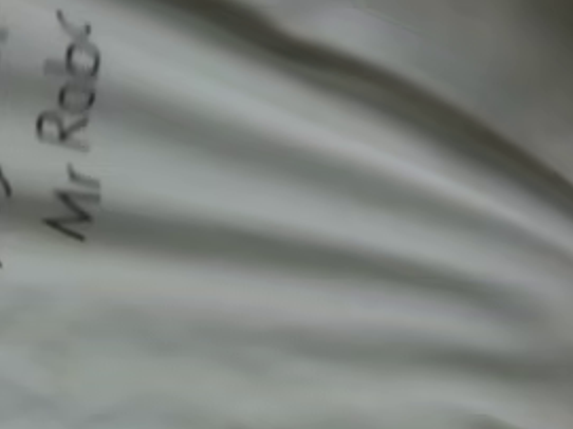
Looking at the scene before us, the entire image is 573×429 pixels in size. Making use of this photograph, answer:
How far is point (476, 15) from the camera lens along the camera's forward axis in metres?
0.165

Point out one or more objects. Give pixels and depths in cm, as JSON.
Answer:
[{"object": "shirt", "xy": [428, 360], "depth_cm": 17.9}]

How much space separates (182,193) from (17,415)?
9.4 centimetres

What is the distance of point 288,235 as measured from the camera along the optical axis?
17.9 cm

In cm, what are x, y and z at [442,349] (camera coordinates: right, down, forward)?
(3.9, 3.5, 17.8)

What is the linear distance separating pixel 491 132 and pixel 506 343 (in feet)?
0.172

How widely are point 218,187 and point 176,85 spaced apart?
28 mm

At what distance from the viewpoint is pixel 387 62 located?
0.556ft

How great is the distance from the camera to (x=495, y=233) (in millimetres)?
172

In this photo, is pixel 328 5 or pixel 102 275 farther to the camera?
pixel 102 275

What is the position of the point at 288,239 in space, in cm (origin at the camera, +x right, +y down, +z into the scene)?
(0.0, 0.7, 18.0)

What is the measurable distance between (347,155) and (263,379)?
0.216 ft

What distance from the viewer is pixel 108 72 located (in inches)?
7.13

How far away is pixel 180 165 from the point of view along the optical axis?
0.182m

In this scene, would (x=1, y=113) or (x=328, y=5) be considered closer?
(x=328, y=5)

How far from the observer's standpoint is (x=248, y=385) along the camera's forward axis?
7.48 inches

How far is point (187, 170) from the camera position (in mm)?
182
